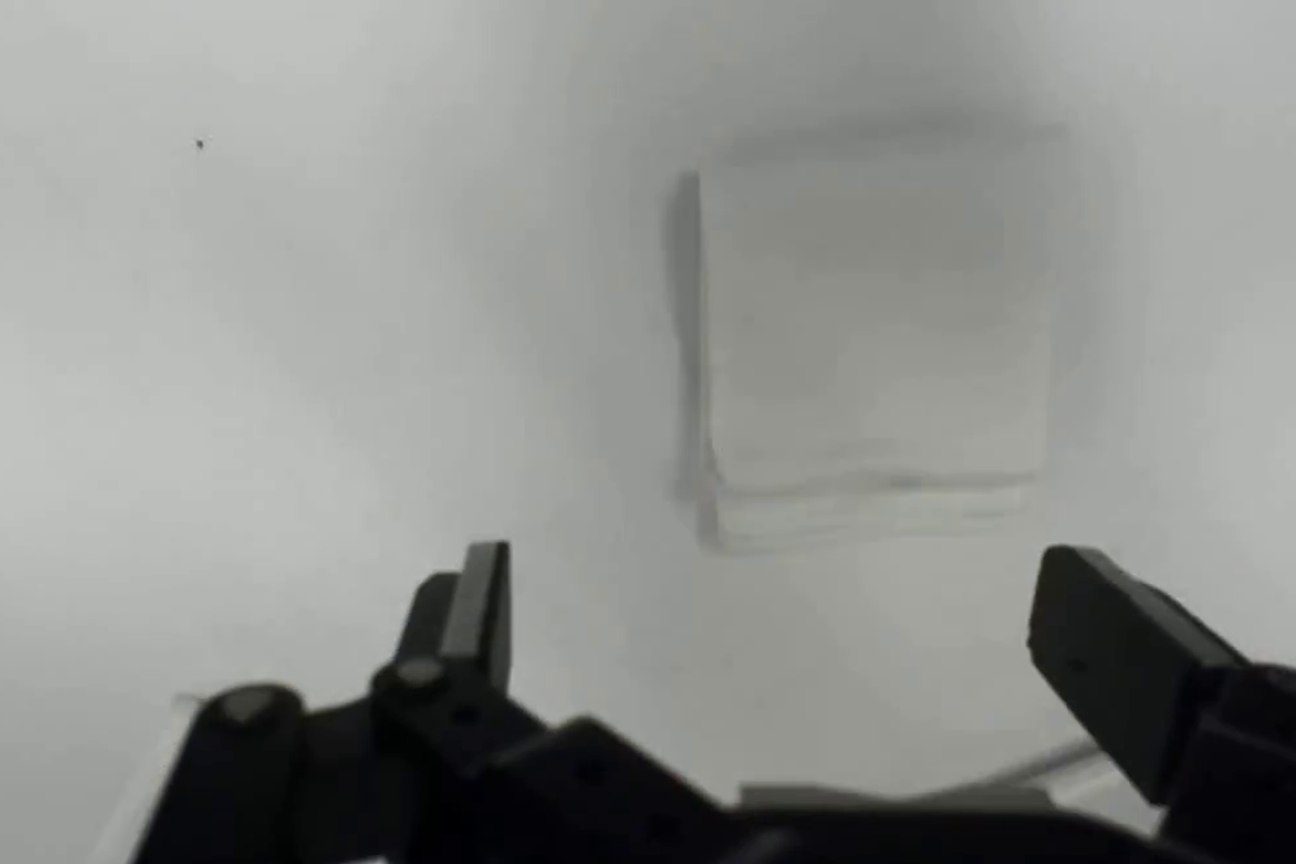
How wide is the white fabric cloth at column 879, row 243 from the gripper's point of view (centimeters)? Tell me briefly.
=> About 15.2 cm across.
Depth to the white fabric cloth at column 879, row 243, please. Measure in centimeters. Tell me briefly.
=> Depth: 41.1 cm.
